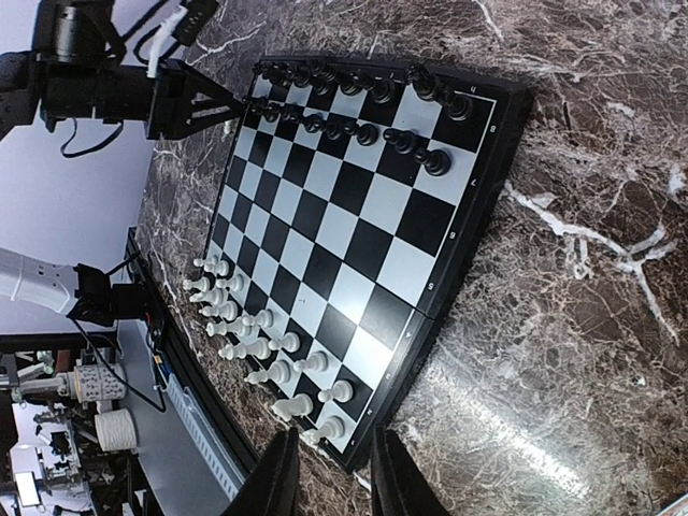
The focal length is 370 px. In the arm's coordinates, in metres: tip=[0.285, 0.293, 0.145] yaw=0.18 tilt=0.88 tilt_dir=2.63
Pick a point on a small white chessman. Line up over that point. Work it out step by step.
Small white chessman: pixel (299, 405)
Where the gripper would land: (497, 361)
Gap right in the image ~ -0.140 m
Gap up in the image ~ -0.048 m
Image right, in the arm's axes = (cos(yaw), sin(yaw)) = (cos(0.18), sin(0.18)) = (0.984, 0.179)
Image up, in the arm's axes = (-sin(yaw), cos(yaw)) = (-0.179, 0.984)
Move = gap right * image right + gap up * image up = -0.140 * (0.984, 0.179) + (-0.048) * (-0.179, 0.984) = (-0.129, -0.072) m
New position = tip + move = (0.285, 0.293) + (-0.129, -0.072) = (0.156, 0.221) m
Length of the move = sqrt((-0.129)**2 + (-0.072)**2) = 0.148 m
Already lined up (within 0.02 m)? 0.148 >= 0.02, so no
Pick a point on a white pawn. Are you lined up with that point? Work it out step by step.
White pawn: pixel (340, 392)
Where the gripper would land: (497, 361)
Gap right in the image ~ -0.101 m
Gap up in the image ~ -0.029 m
Image right, in the arm's axes = (cos(yaw), sin(yaw)) = (cos(0.18), sin(0.18)) = (0.984, 0.179)
Image up, in the arm's axes = (-sin(yaw), cos(yaw)) = (-0.179, 0.984)
Move = gap right * image right + gap up * image up = -0.101 * (0.984, 0.179) + (-0.029) * (-0.179, 0.984) = (-0.094, -0.047) m
New position = tip + move = (0.285, 0.293) + (-0.094, -0.047) = (0.191, 0.246) m
Length of the move = sqrt((-0.094)**2 + (-0.047)**2) = 0.105 m
Lined up (within 0.02 m)? 0.105 >= 0.02, so no
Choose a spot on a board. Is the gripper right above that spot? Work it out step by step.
Board: pixel (349, 242)
Where the gripper would land: (497, 361)
Gap right in the image ~ -0.096 m
Gap up in the image ~ 0.074 m
Image right, in the arm's axes = (cos(yaw), sin(yaw)) = (cos(0.18), sin(0.18)) = (0.984, 0.179)
Image up, in the arm's axes = (-sin(yaw), cos(yaw)) = (-0.179, 0.984)
Move = gap right * image right + gap up * image up = -0.096 * (0.984, 0.179) + 0.074 * (-0.179, 0.984) = (-0.108, 0.056) m
New position = tip + move = (0.285, 0.293) + (-0.108, 0.056) = (0.177, 0.349) m
Length of the move = sqrt((-0.108)**2 + 0.056**2) = 0.122 m
Lined up (within 0.02 m)? 0.122 >= 0.02, so no
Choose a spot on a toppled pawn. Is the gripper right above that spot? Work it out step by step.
Toppled pawn: pixel (290, 343)
Where the gripper would land: (497, 361)
Gap right in the image ~ -0.154 m
Gap up in the image ~ -0.001 m
Image right, in the arm's axes = (cos(yaw), sin(yaw)) = (cos(0.18), sin(0.18)) = (0.984, 0.179)
Image up, in the arm's axes = (-sin(yaw), cos(yaw)) = (-0.179, 0.984)
Move = gap right * image right + gap up * image up = -0.154 * (0.984, 0.179) + (-0.001) * (-0.179, 0.984) = (-0.151, -0.029) m
New position = tip + move = (0.285, 0.293) + (-0.151, -0.029) = (0.134, 0.264) m
Length of the move = sqrt((-0.151)**2 + (-0.029)**2) = 0.154 m
Lined up (within 0.02 m)? 0.154 >= 0.02, so no
